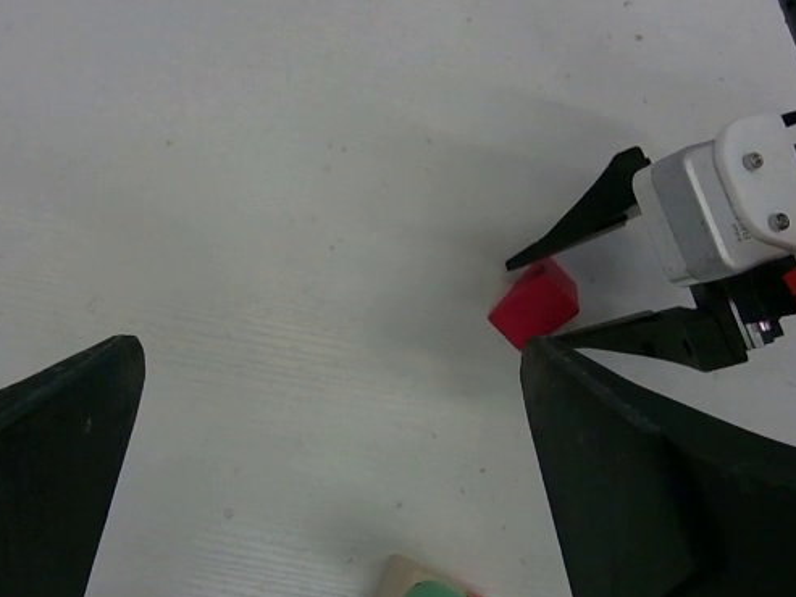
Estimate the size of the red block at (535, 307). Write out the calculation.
Physical size: about 4.8 cm
Endpoints: (505, 337), (567, 276)
Size in the image = sqrt((567 - 505)^2 + (337 - 276)^2) = 87 px
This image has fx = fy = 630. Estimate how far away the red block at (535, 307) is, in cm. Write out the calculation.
Distance = focal length * physical size / size in the image = 630 * 4.8 / 87 = 34.8 cm
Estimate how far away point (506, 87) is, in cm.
39.6
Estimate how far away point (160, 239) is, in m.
0.316
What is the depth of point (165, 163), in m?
0.325
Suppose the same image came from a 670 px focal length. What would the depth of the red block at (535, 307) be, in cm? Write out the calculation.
Distance = focal length * physical size / size in the image = 670 * 4.8 / 87 = 37.0 cm
